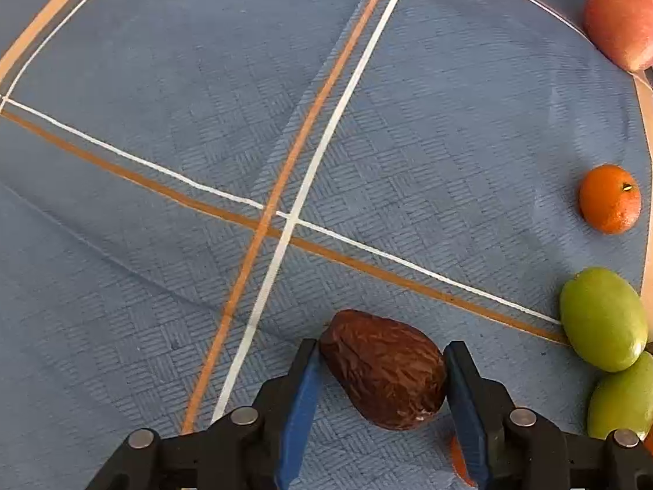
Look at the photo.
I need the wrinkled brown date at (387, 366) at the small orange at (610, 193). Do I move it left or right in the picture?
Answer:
right
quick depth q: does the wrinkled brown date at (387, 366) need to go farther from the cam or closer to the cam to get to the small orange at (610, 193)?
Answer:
farther
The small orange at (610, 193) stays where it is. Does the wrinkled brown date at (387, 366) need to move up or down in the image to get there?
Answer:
up
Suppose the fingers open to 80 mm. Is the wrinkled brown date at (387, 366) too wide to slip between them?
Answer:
no
